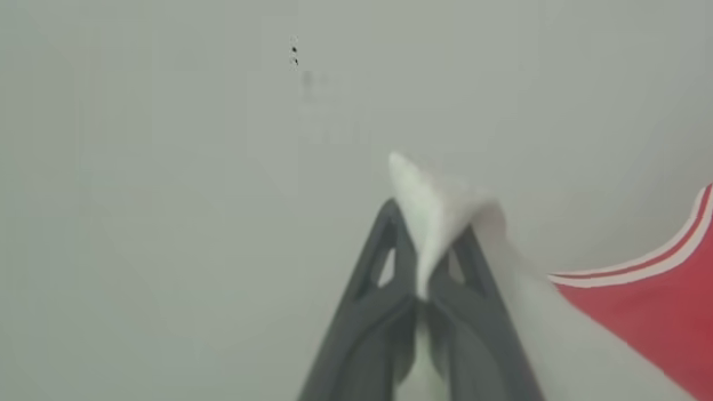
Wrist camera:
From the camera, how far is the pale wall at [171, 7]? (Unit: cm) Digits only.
48.7
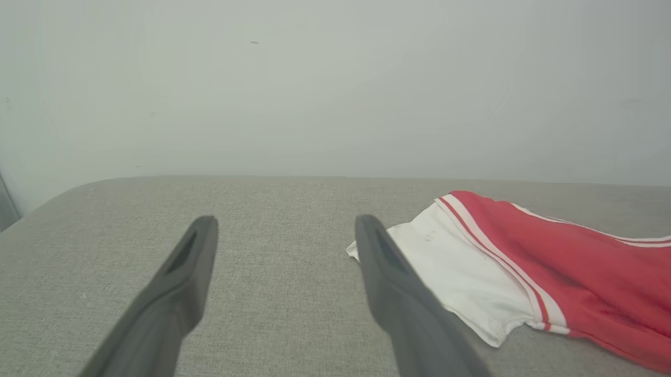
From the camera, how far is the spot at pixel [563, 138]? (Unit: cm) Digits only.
66.2
